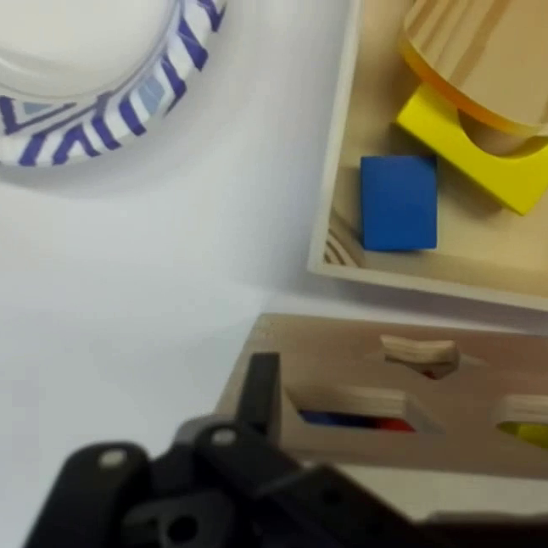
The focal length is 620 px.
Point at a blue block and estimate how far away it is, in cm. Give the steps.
Location: (397, 176)
Opposite edges: (399, 156), (399, 250)
Apparent size = 250 - 156 = 94 px
Actual size: about 3.6 cm
Distance = focal length * actual size / apparent size = 620 * 3.6 / 94 = 23.7 cm
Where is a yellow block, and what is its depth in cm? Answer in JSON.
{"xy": [514, 175], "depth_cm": 22.6}
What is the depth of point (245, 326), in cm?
27.5
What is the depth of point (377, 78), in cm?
24.5
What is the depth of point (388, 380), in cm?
20.9
